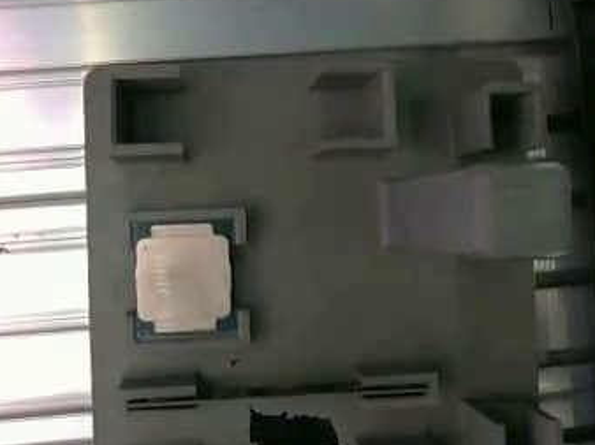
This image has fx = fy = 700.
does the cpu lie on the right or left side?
left
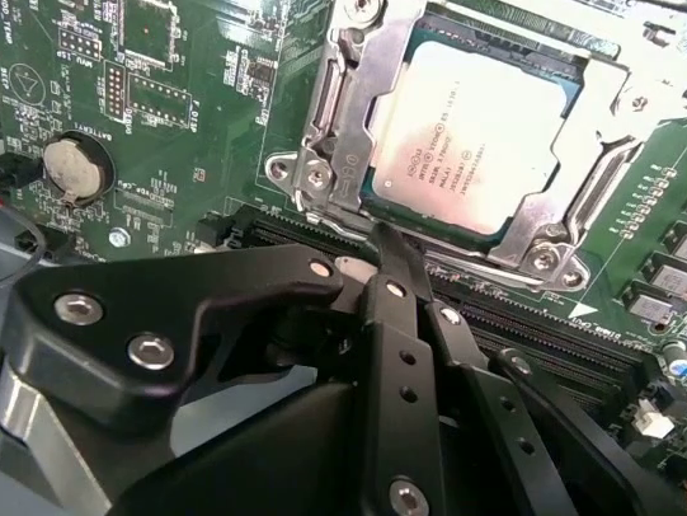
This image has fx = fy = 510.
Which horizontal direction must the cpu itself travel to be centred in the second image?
left
